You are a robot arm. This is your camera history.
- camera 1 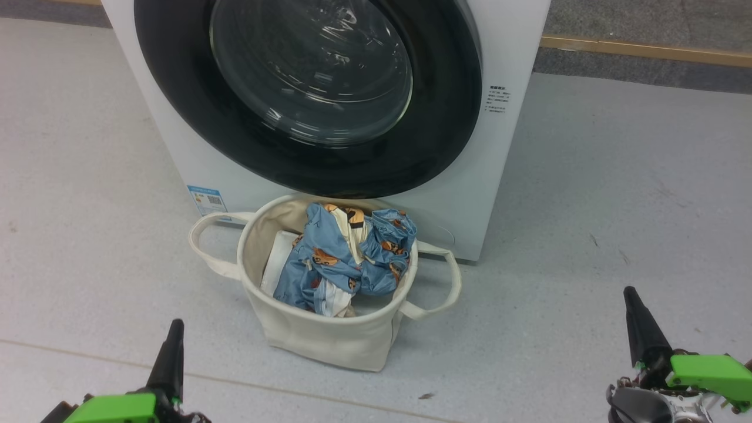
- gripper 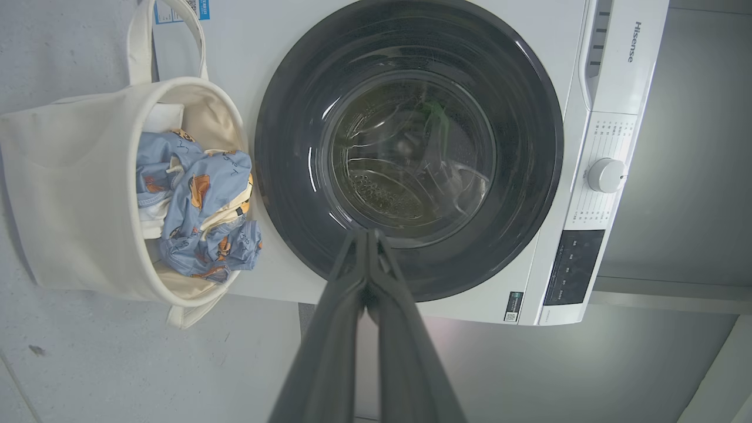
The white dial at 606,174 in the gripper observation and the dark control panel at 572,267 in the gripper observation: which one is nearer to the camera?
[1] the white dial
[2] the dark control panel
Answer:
1
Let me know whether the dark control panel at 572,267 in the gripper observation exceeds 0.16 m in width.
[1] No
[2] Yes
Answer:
1
